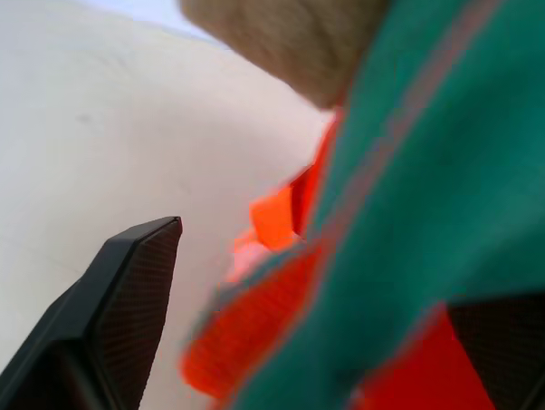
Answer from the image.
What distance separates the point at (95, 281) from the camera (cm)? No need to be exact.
7 centimeters
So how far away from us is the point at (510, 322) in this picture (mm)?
67 millimeters
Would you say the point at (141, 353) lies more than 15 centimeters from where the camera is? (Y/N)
N
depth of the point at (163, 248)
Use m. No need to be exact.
0.09 meters
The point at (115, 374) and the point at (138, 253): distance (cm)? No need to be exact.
2 centimeters
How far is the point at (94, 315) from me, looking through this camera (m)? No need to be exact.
0.06 meters
